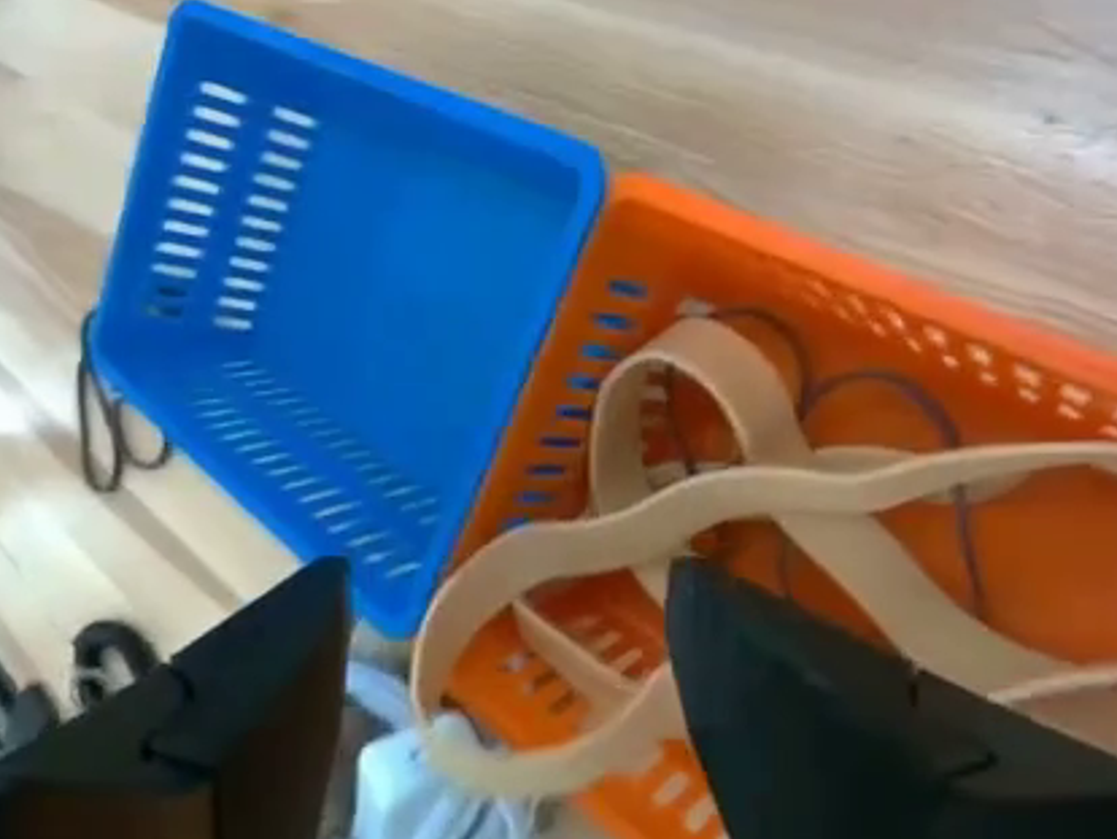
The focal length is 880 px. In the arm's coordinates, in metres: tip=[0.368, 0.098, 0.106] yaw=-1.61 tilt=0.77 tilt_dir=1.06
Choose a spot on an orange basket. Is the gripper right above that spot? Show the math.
Orange basket: at (1102, 597)
Spot straight below the gripper: (764, 524)
Error right in the image ≈ 0.054 m
Error up in the image ≈ -0.012 m
Image right, in the arm's axes = (cos(yaw), sin(yaw)) = (cos(-1.61), sin(-1.61)) = (-0.039, -0.999)
Image up, in the arm's axes = (-sin(yaw), cos(yaw)) = (0.999, -0.039)
Move = error right × image right + error up × image up = 0.054 × (-0.039, -0.999) + (-0.012) × (0.999, -0.039) = (-0.014, -0.053) m
Goal = tip + move = (0.368, 0.098) + (-0.014, -0.053) = (0.354, 0.045) m
Length of the move = √((-0.014)² + (-0.053)²) = 0.055 m
Lined up (within 0.02 m)? 0.055 ≥ 0.02, so no
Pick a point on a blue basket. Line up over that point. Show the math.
Blue basket: at (357, 219)
Spot straight below the gripper: (764, 524)
Error right in the image ≈ -0.136 m
Error up in the image ≈ 0.082 m
Image right, in the arm's axes = (cos(yaw), sin(yaw)) = (cos(-1.61), sin(-1.61)) = (-0.039, -0.999)
Image up, in the arm's axes = (-sin(yaw), cos(yaw)) = (0.999, -0.039)
Move = error right × image right + error up × image up = -0.136 × (-0.039, -0.999) + 0.082 × (0.999, -0.039) = (0.087, 0.133) m
Goal = tip + move = (0.368, 0.098) + (0.087, 0.133) = (0.455, 0.231) m
Length of the move = √(0.087² + 0.133²) = 0.159 m
Already lined up (within 0.02 m)? 0.159 ≥ 0.02, so no
